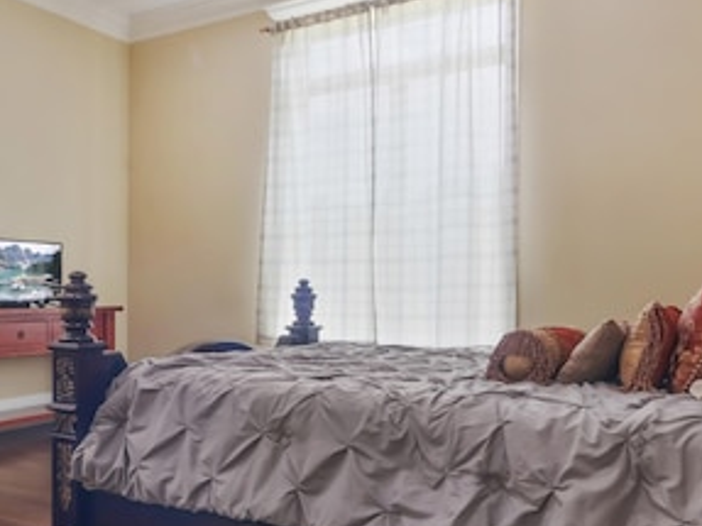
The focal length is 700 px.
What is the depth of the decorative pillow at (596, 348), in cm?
215.2
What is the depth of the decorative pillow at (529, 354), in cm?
220.5
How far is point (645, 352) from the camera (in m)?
2.045
